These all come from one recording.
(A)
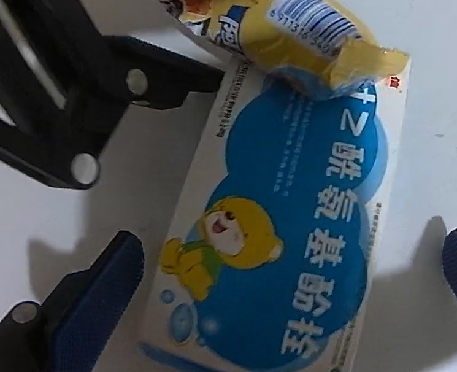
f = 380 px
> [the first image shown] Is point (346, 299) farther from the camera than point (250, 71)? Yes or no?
No.
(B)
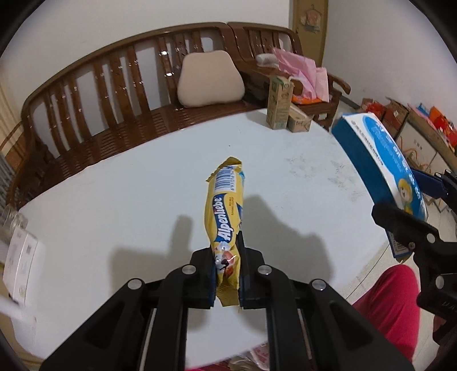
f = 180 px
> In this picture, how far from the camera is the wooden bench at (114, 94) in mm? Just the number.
859
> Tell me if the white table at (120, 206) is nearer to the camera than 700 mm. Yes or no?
Yes.
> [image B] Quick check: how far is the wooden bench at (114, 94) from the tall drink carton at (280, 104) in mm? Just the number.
1102
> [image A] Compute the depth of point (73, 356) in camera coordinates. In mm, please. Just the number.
78
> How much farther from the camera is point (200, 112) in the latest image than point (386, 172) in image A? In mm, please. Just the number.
855
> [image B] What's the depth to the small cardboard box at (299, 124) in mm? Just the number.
392
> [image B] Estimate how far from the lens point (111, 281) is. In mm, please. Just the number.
203
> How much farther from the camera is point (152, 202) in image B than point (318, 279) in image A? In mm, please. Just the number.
199
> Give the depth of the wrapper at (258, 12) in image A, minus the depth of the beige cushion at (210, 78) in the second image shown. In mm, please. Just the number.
-803
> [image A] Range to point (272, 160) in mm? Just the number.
105
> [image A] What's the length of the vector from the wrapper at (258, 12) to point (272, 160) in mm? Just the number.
42
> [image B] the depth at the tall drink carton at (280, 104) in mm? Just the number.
360
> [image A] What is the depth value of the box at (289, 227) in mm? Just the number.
99
